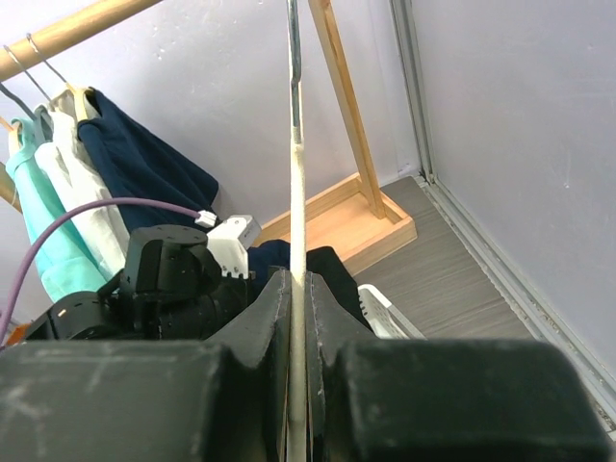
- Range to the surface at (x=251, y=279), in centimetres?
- I'd say 43.6 centimetres.
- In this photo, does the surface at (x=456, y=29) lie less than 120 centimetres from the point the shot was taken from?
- yes
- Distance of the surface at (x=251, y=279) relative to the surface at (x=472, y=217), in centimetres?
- Approximately 56.3 centimetres.
